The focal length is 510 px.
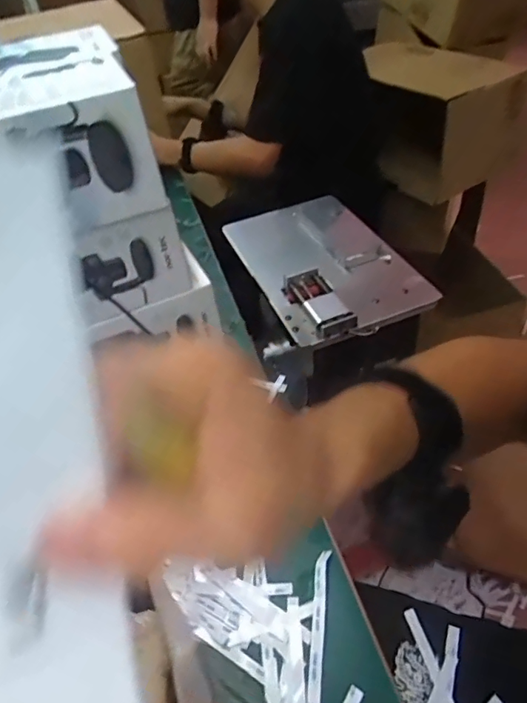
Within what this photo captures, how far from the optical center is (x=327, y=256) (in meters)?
0.771

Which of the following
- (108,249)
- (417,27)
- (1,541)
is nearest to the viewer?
(1,541)

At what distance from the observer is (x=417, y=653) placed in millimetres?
474

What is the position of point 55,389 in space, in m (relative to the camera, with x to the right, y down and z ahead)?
(-0.056, 0.010, 0.137)

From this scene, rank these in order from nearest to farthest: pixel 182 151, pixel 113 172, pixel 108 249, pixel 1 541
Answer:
pixel 1 541, pixel 113 172, pixel 108 249, pixel 182 151

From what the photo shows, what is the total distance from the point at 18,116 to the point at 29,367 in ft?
1.215

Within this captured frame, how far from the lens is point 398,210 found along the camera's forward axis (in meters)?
1.383

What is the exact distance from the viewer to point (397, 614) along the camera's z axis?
0.496 metres

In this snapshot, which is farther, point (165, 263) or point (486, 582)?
point (486, 582)

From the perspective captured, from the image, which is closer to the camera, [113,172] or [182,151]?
[113,172]

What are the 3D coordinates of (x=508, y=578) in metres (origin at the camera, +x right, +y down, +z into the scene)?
(0.518, 0.480, 1.072)

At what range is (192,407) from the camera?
0.169 meters

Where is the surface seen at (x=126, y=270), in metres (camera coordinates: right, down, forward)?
(-0.148, -0.088, 0.551)

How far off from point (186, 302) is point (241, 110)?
1.332 metres

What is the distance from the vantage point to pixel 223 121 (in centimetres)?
137.1

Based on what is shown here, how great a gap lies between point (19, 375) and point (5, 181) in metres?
0.048

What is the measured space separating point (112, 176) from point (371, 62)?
1.101m

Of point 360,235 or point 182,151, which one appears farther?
point 182,151

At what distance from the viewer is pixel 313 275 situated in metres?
0.704

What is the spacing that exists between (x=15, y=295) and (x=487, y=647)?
1.742 ft

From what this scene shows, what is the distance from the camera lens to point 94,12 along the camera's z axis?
47.04 inches

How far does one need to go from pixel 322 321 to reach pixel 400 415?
0.392 meters

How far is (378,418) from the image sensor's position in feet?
0.794
